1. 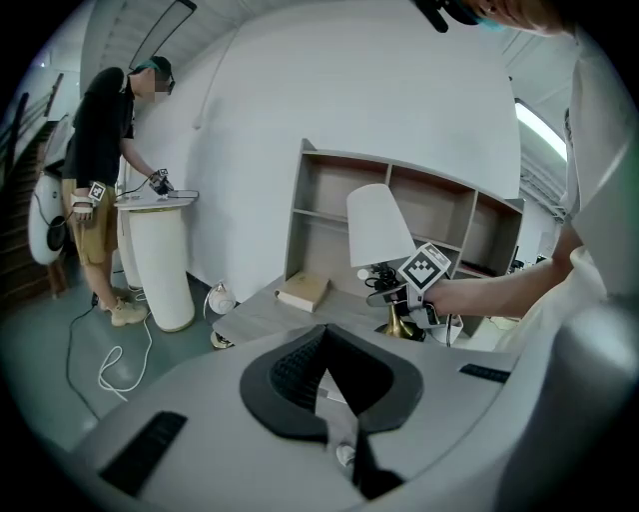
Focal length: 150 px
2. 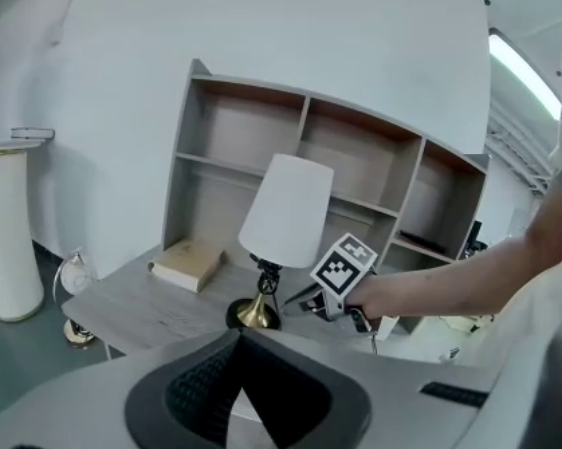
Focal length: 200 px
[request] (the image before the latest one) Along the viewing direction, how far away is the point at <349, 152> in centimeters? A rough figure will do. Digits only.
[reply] 56
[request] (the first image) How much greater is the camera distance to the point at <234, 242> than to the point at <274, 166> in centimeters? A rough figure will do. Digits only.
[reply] 20
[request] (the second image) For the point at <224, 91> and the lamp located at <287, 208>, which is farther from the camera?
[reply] point at <224, 91>
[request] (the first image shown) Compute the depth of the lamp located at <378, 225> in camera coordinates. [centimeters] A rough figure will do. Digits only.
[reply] 31
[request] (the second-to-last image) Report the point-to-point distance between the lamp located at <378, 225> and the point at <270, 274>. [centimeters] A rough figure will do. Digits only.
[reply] 69
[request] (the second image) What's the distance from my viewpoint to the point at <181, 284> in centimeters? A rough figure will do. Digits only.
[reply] 49
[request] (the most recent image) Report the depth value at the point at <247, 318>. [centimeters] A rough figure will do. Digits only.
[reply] 44
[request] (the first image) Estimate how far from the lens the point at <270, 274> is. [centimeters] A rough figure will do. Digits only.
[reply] 83
